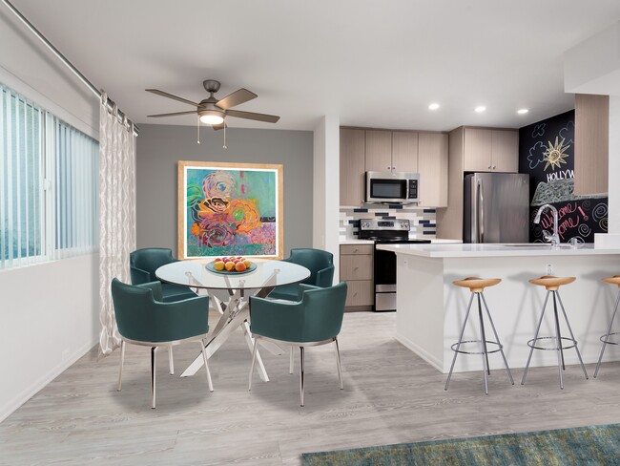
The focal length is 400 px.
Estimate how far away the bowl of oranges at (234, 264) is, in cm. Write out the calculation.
Edge pixels: (206, 266), (256, 266)
Real span ≈ 40.1 cm
Apparent span = 256 − 206 = 50 px
Distance = focal length × real span / apparent span = 400 × 40.1 / 50 = 320.8 cm
